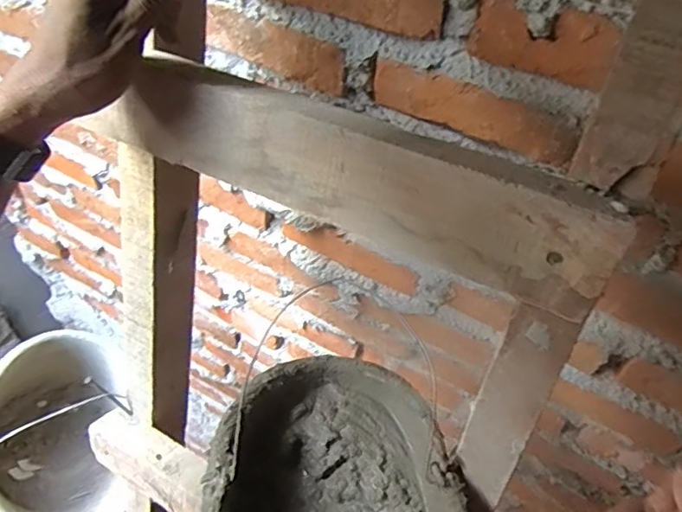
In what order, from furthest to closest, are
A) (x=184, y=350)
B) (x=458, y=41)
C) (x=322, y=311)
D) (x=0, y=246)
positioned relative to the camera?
(x=0, y=246) > (x=322, y=311) > (x=184, y=350) > (x=458, y=41)

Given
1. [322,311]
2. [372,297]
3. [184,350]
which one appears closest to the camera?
[184,350]

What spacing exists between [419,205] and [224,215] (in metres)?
0.52

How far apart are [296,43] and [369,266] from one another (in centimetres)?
28.7

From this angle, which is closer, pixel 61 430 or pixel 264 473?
pixel 264 473

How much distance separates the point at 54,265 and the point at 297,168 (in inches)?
42.16

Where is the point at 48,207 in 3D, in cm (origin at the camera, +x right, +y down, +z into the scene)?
(-58.1, -9.7, 108.7)

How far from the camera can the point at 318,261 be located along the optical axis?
2.419 ft

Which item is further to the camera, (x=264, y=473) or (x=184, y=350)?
(x=184, y=350)

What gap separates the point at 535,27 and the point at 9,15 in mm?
712

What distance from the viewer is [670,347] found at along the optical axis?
562 mm

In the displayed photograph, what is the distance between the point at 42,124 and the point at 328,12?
0.28 m

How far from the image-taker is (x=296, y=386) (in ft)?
1.73

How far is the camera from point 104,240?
3.390 feet

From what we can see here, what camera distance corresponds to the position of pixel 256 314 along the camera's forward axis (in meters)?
0.93

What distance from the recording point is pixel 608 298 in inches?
22.04

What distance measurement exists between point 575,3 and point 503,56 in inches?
2.58

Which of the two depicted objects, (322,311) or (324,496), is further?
(322,311)

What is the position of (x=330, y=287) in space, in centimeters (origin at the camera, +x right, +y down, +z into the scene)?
(-1.5, 4.4, 76.7)

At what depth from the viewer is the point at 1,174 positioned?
34.1 cm

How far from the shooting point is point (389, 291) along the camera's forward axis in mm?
708

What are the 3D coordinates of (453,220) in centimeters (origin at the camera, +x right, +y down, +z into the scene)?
(6.7, -2.1, 32.5)

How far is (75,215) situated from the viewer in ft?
3.39
